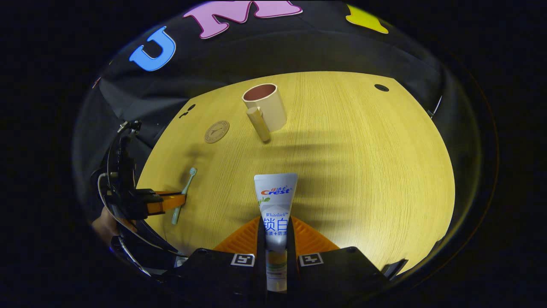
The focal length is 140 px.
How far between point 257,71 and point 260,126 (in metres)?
0.43

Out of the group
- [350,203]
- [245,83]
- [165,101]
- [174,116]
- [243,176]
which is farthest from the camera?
[174,116]

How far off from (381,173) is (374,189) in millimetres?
42

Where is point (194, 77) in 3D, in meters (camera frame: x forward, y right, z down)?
(0.496, -0.408, -0.466)

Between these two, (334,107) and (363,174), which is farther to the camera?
(334,107)

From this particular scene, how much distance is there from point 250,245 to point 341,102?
0.40 m

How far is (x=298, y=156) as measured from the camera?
274 millimetres

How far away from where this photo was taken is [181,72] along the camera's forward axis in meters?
0.43

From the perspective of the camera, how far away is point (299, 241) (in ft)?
0.28

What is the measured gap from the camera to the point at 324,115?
31.1 cm

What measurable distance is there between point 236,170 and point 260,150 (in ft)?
0.24

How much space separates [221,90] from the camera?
1.910 ft

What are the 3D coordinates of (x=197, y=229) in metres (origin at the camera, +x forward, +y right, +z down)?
(0.247, -0.182, 0.194)

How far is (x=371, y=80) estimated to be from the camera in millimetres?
343

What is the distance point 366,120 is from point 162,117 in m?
1.12

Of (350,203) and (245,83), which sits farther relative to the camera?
(245,83)

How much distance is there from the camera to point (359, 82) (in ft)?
1.16

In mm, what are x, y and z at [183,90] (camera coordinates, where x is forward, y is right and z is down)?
(590, -543, -454)

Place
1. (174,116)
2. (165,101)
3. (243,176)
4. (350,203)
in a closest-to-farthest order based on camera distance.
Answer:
(350,203), (243,176), (165,101), (174,116)

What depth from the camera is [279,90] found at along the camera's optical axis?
426 mm

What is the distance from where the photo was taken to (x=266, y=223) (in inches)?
4.74

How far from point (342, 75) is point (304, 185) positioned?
0.49m

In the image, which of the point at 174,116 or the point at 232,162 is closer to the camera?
the point at 232,162
